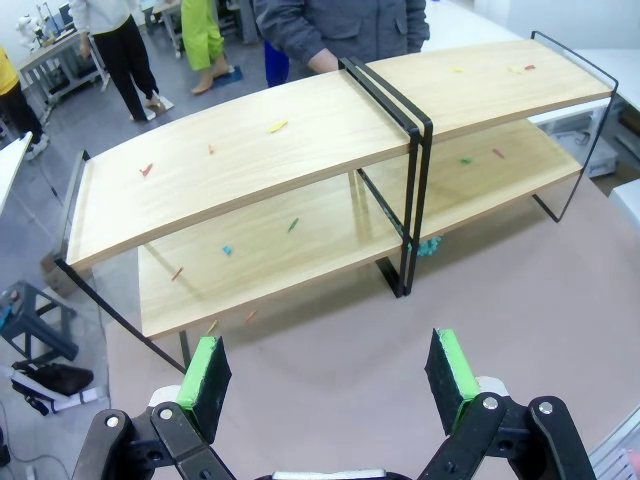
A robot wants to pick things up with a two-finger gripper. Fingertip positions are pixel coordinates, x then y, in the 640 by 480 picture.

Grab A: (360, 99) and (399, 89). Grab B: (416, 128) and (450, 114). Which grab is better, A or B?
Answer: A

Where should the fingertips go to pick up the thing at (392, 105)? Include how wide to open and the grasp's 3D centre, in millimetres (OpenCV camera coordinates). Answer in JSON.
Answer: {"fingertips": [[369, 117], [418, 102]], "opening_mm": 68, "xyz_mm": [86, -157, 395]}

